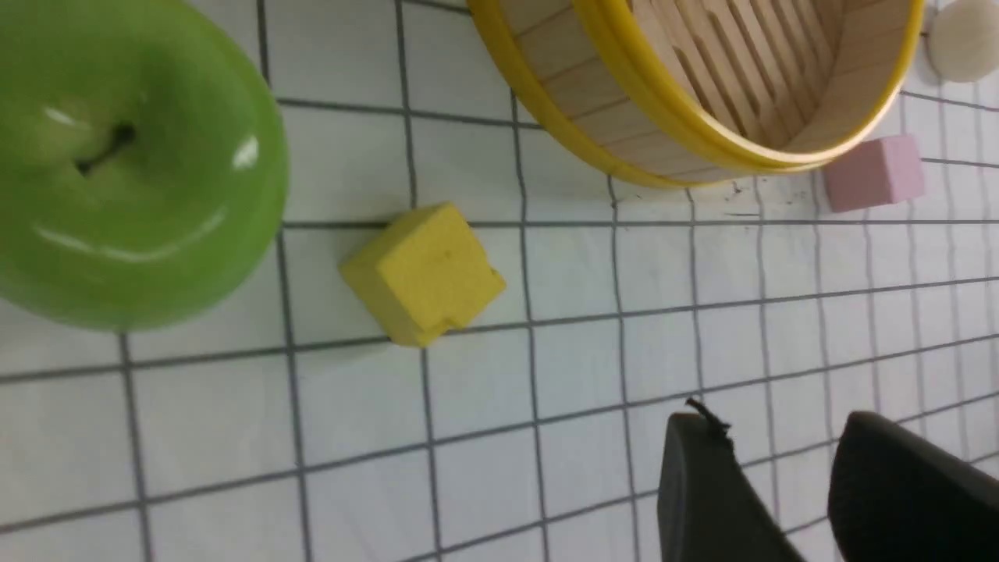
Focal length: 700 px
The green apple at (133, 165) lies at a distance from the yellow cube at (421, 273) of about 90 mm.
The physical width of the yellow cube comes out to 46 mm.
